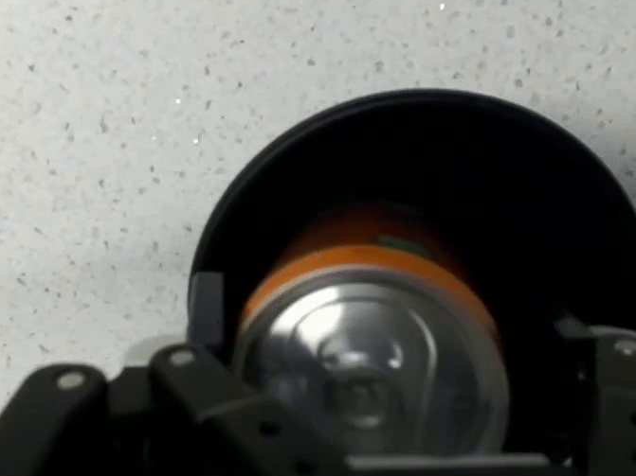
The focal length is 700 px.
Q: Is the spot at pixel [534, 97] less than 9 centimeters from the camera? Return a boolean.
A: False
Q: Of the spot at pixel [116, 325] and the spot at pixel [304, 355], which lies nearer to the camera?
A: spot at pixel [304, 355]
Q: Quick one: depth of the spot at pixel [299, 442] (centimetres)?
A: 9.4
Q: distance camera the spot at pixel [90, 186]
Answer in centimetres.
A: 23.4
